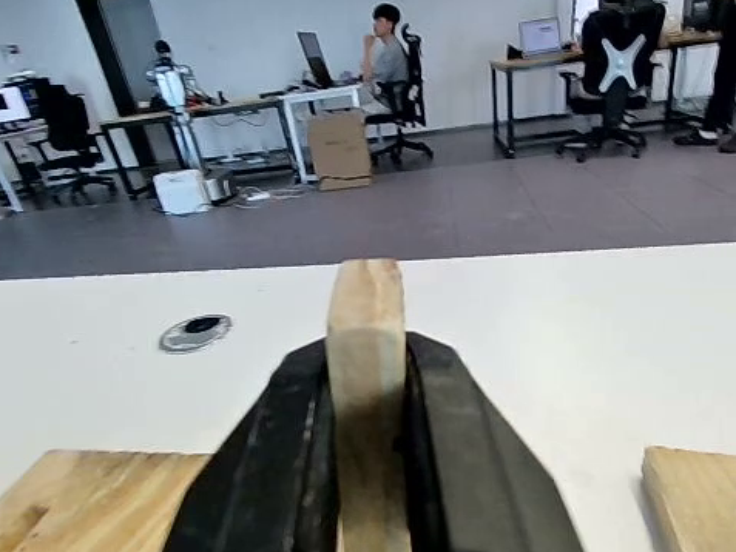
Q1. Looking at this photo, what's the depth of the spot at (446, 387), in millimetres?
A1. ~71 millimetres

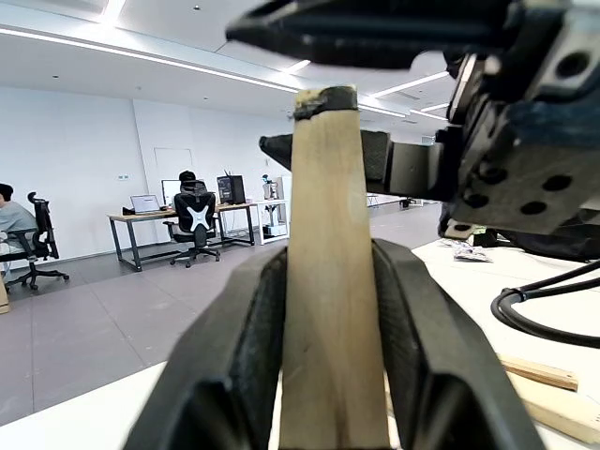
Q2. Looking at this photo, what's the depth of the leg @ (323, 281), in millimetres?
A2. ~83 millimetres

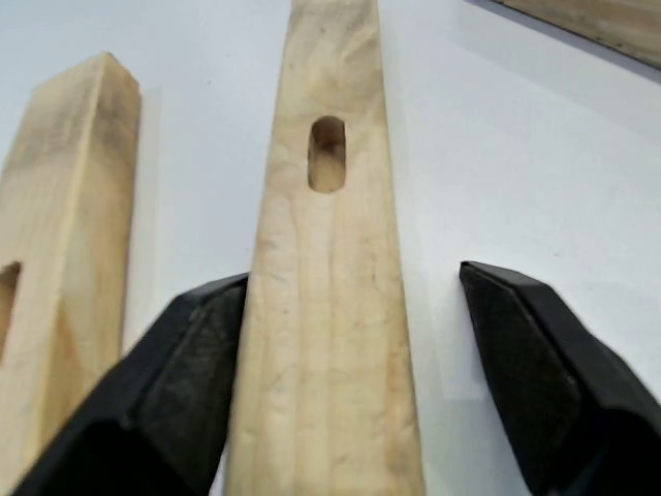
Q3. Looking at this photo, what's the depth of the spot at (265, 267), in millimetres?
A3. ~79 millimetres

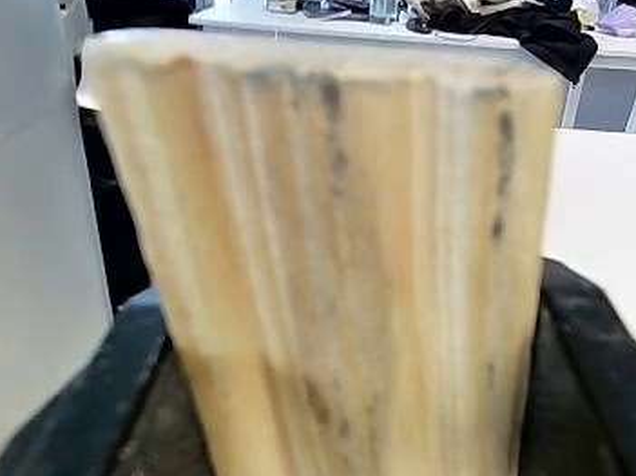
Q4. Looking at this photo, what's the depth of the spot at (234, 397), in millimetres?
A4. ~71 millimetres

